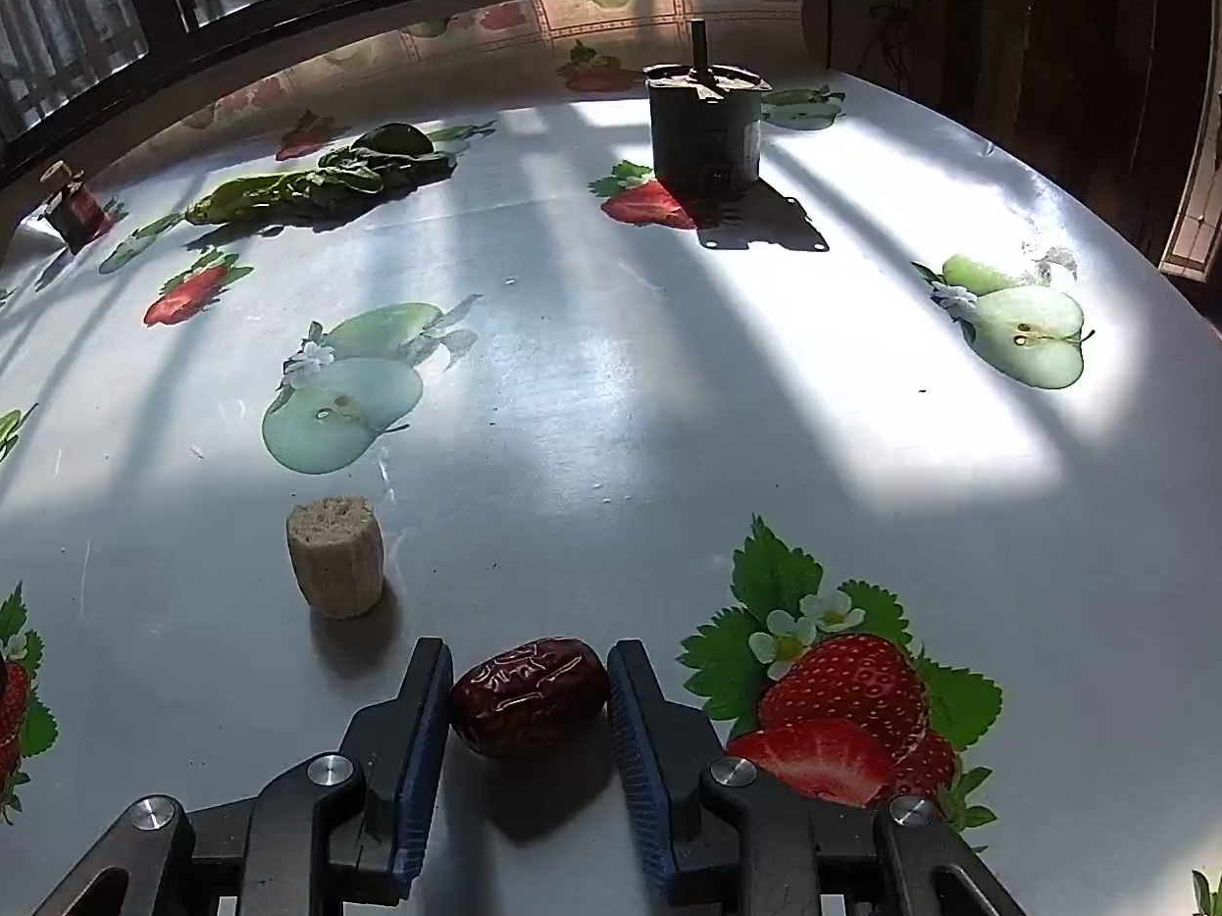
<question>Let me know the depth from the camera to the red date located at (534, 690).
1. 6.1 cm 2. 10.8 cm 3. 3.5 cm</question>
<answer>2</answer>
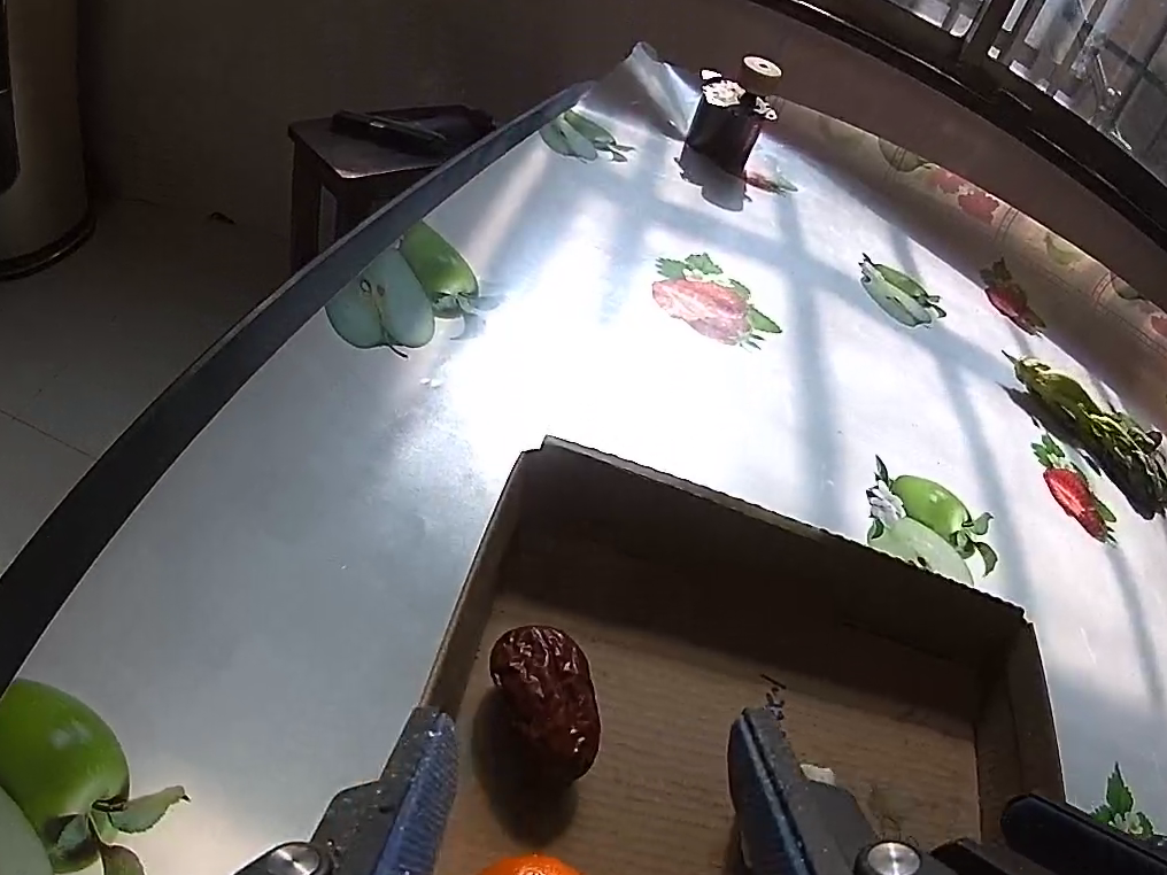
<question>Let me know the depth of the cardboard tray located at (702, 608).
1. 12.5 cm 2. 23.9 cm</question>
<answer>2</answer>
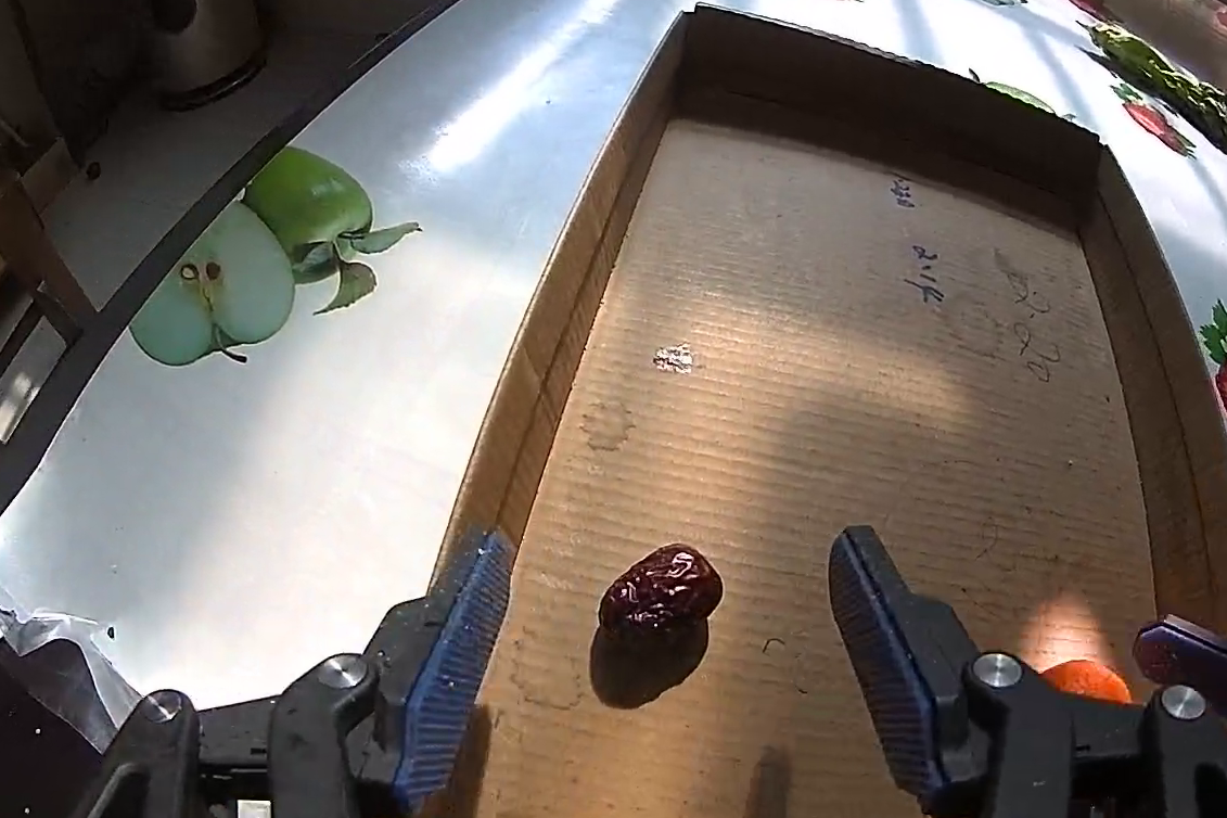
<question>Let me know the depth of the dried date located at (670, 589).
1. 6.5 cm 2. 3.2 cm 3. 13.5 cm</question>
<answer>3</answer>
